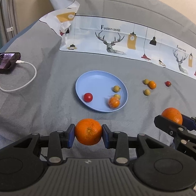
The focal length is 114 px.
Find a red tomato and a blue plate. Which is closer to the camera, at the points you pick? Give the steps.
Red tomato: pixel (88, 97), depth ≈ 38.1 cm
Blue plate: pixel (90, 79), depth ≈ 45.5 cm
Comparison: 38.1 < 45.5
Closer to the camera: red tomato
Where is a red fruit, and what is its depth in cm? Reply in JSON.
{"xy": [168, 83], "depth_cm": 51.9}
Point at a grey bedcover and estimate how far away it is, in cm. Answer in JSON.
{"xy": [43, 76], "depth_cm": 37.6}
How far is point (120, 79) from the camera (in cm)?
49.9
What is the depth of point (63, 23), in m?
0.53
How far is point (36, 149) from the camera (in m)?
0.07
